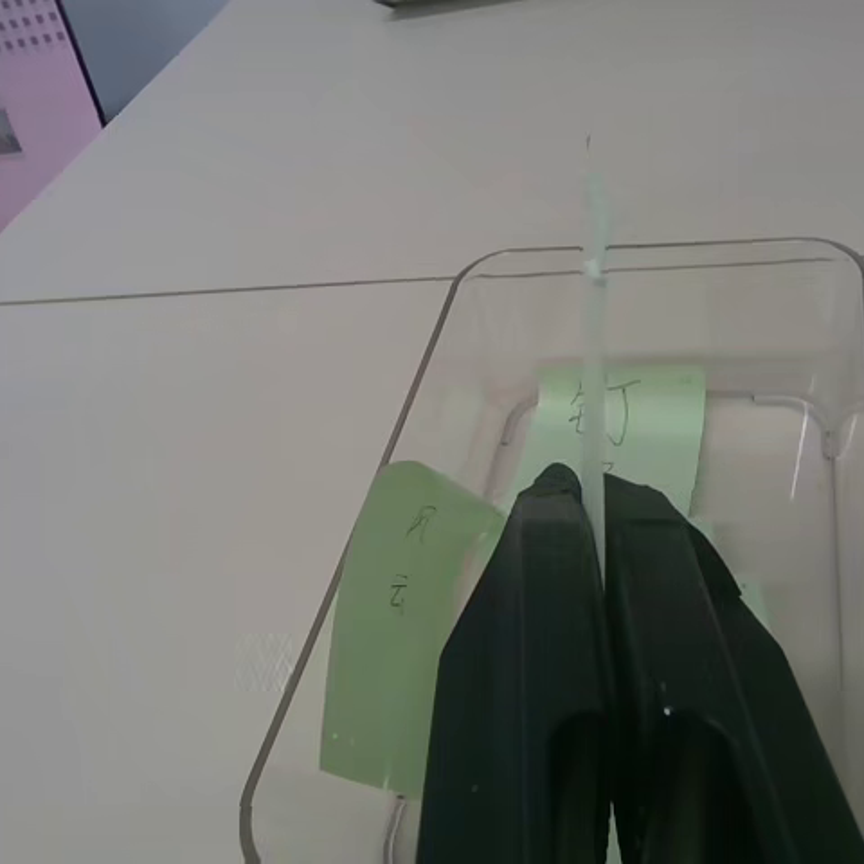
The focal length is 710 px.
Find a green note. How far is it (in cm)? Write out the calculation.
Location: (420, 530)
Edges: (351, 777), (443, 478)
Span in the image = sqrt((443 - 351)^2 + (777 - 478)^2) = 313 px
Real span ≈ 6.5 cm
Distance from the camera = focal length * real span / span in the image = 710 * 6.5 / 313 = 14.7 cm
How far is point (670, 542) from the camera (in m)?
0.07
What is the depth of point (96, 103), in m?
0.70
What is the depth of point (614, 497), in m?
0.08
